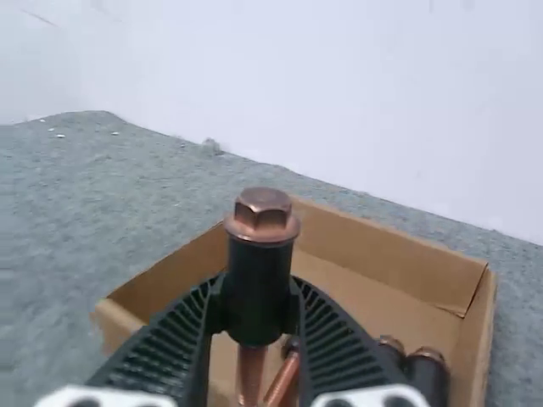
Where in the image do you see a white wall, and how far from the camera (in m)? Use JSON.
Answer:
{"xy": [339, 85], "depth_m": 0.379}

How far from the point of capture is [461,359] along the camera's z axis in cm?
18.6

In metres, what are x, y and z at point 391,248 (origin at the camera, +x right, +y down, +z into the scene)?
(0.072, 0.028, 0.247)

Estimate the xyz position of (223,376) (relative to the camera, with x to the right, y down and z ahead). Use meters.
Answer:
(-0.027, 0.084, 0.187)

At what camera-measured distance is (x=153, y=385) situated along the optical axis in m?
0.07

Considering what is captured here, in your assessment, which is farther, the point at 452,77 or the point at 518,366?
the point at 452,77

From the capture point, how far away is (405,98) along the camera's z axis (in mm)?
350

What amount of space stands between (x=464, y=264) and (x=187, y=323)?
7.40 inches

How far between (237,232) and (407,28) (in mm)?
309

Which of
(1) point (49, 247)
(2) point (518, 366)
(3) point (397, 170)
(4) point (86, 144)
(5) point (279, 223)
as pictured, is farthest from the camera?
(4) point (86, 144)

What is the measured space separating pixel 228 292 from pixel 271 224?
2.4cm

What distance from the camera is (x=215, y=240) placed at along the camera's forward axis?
24.1 cm

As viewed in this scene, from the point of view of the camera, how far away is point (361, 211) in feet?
1.18

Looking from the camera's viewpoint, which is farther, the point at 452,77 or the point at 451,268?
the point at 452,77

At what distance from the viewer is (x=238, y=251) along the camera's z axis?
96 mm

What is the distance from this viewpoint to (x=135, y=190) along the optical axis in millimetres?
371

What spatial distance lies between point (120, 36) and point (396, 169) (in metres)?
0.41

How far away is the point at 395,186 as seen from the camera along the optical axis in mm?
382
